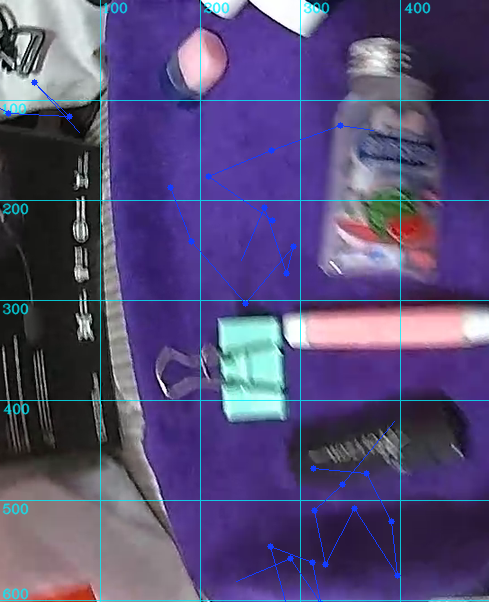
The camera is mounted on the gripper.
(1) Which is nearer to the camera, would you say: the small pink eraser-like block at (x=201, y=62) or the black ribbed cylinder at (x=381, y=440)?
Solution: The black ribbed cylinder
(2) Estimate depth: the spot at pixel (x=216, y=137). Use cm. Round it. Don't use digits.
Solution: Twenty-seven centimetres
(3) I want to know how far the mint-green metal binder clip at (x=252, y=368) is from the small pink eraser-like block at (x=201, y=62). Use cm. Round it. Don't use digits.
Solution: Fifteen centimetres
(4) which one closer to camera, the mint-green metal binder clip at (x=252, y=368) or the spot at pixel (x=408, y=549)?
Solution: The spot at pixel (x=408, y=549)
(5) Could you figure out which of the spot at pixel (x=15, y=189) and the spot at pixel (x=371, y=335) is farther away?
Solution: The spot at pixel (x=15, y=189)
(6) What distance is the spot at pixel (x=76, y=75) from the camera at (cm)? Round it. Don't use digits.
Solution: Thirty-six centimetres
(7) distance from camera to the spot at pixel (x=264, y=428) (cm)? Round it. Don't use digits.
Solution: Twenty-five centimetres
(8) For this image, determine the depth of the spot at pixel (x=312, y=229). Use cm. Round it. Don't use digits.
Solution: Twenty-three centimetres
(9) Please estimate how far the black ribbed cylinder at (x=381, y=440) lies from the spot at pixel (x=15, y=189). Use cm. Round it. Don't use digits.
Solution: Twenty-seven centimetres
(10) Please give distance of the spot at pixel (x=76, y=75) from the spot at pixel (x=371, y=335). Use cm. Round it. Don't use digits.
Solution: Twenty-nine centimetres
